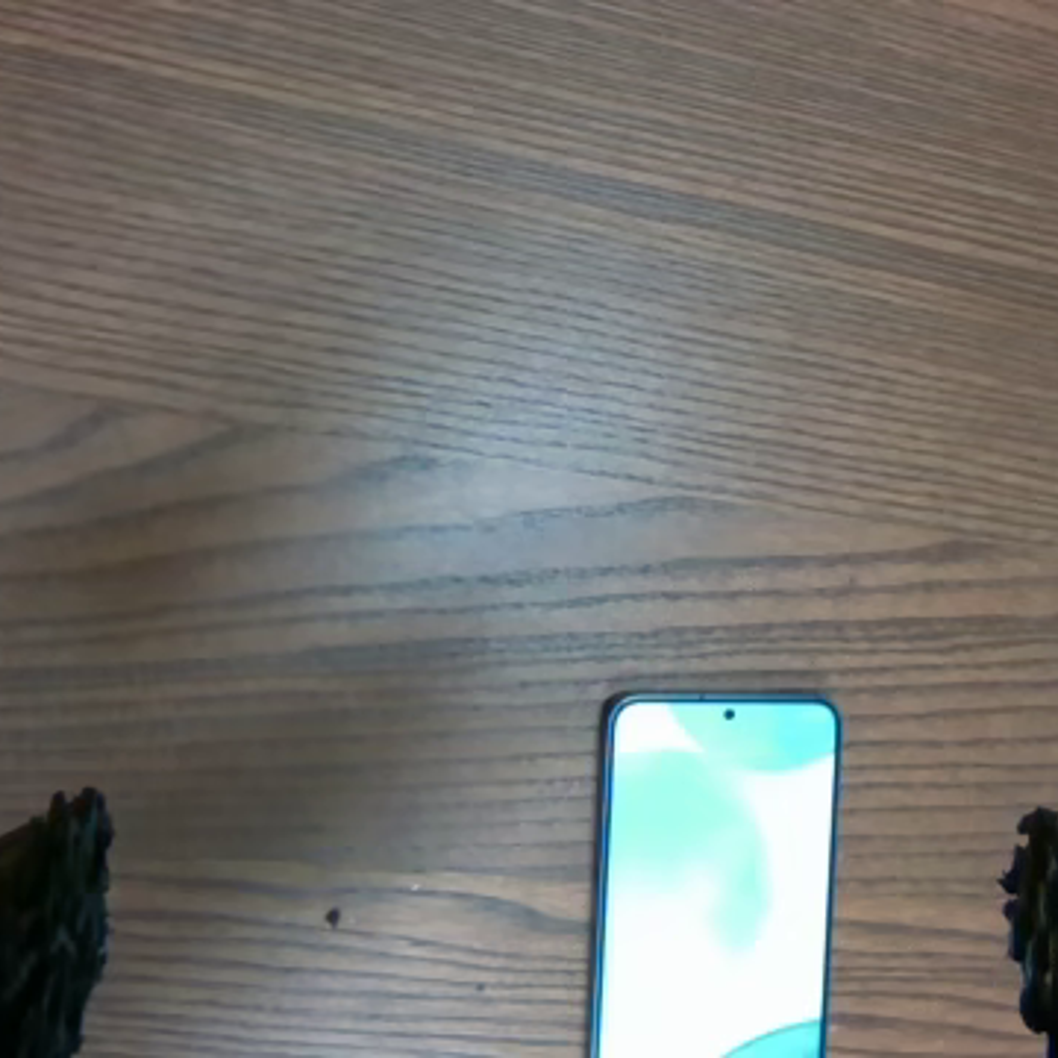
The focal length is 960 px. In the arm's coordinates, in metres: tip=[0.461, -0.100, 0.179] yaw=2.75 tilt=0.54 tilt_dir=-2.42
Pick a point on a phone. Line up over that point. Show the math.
Phone: pixel (721, 792)
Where the gripper would land: (400, 660)
Offset right in the image ≈ 0.094 m
Offset up in the image ≈ -0.040 m
Image right, in the arm's axes = (cos(yaw), sin(yaw)) = (cos(2.75), sin(2.75)) = (-0.924, 0.382)
Image up, in the arm's axes = (-sin(yaw), cos(yaw)) = (-0.382, -0.924)
Move = offset right × image right + offset up × image up = 0.094 × (-0.924, 0.382) + (-0.040) × (-0.382, -0.924) = (-0.072, 0.073) m
Target = tip + move = (0.461, -0.100) + (-0.072, 0.073) = (0.389, -0.027) m
Distance to move = √((-0.072)² + 0.073²) = 0.103 m
Lined up to begin with (within 0.02 m)? 0.103 ≥ 0.02, so no
